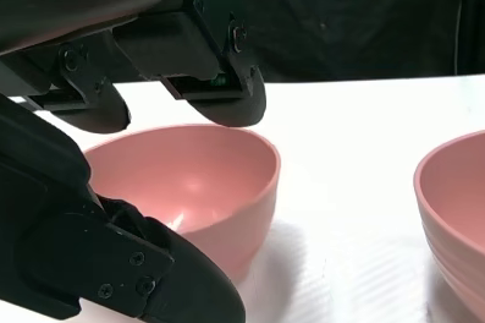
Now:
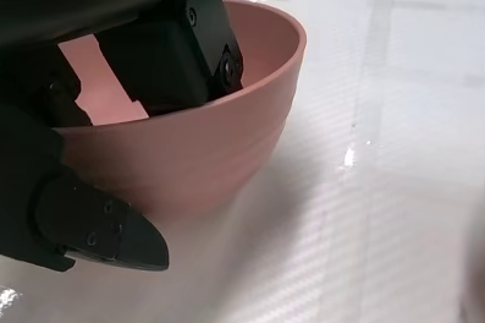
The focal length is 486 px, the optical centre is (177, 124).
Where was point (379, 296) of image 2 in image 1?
[369, 308]
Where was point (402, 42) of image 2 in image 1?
[375, 139]
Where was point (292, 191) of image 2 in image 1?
[300, 247]
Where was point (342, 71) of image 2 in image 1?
[331, 163]
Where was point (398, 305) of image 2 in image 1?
[383, 312]
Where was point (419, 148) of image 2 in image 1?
[393, 211]
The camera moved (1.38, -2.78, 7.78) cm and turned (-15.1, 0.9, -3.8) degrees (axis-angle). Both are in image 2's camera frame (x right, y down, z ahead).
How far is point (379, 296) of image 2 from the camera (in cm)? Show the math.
Match in image 1: (369, 308)
Lens distortion: small
Without the rotation = (369, 308) rotated by (15.1, -0.9, 3.8) degrees = (341, 182)
Parallax in y = 182 - 296 = -114 px
Pixels from centre = 182 - 124 = 58 px
Depth = (focal length * move down - pixels from centre * move ahead) / parallax = (486 * (-2.78) - 58 * 7.78) / (-114) = (-1351.08 - 451.24) / (-114) = -1802.32 / (-114) = 15.8 cm
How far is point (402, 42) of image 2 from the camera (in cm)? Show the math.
Match in image 1: (375, 139)
Lens distortion: small
Without the rotation = (375, 139) rotated by (15.1, -0.9, 3.8) degrees = (374, 23)
Parallax in x = 374 - 402 = -28 px
Pixels from centre = 374 - 177 = 197 px
Depth = (focal length * move right - pixels from centre * move ahead) / parallax = (486 * 1.38 - 197 * 7.78) / (-28) = (670.68 - 1532.66) / (-28) = -861.98 / (-28) = 30.8 cm
